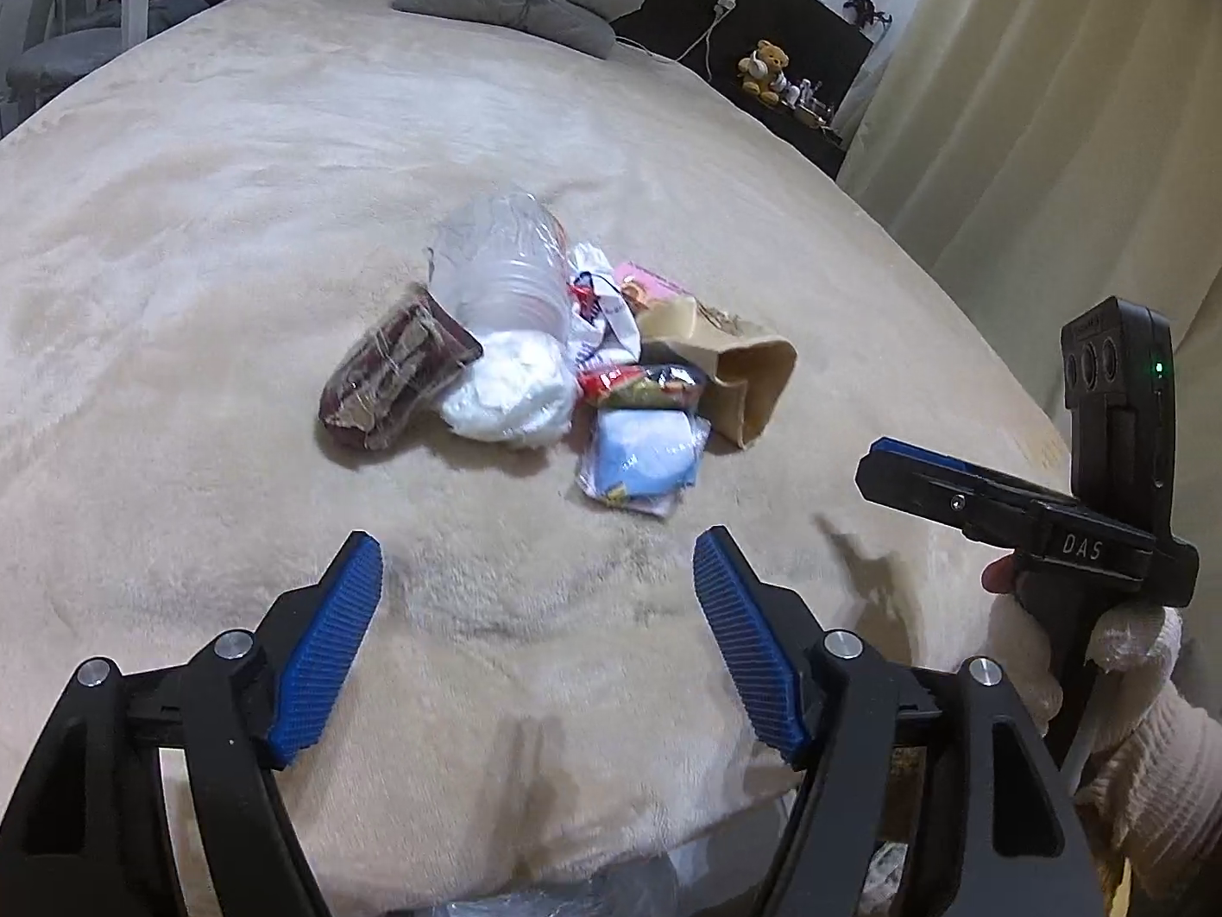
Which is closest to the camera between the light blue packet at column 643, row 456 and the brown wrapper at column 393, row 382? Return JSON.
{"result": "brown wrapper"}
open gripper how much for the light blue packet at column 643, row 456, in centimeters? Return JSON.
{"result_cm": 4.9}
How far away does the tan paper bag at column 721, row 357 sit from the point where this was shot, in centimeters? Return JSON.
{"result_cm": 23.0}
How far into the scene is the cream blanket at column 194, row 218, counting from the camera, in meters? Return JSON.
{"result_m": 0.251}
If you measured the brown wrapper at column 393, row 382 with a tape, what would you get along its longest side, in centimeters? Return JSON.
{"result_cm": 6.0}
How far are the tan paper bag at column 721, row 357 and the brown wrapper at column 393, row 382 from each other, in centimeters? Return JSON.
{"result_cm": 14.2}
